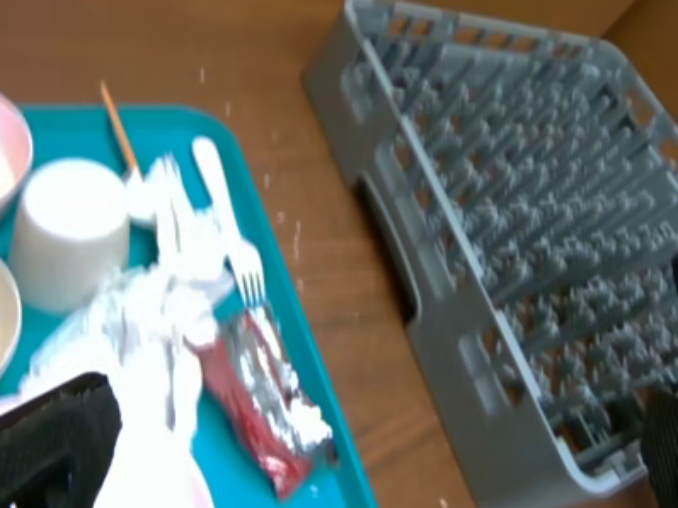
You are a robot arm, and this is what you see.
Give an estimate of the overall length of the cup at (70, 230). Use cm.

10.0 centimetres

i need the depth for the teal tray at (70, 128)
Use cm.

43.9 centimetres

How far back from the lens is the cup at (70, 230)? Use cm.

31.2 centimetres

